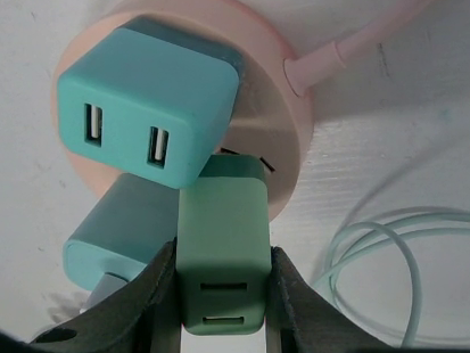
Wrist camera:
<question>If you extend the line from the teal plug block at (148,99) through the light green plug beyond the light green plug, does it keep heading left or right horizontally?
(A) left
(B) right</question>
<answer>B</answer>
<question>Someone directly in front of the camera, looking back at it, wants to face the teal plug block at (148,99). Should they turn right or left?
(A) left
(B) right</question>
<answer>B</answer>
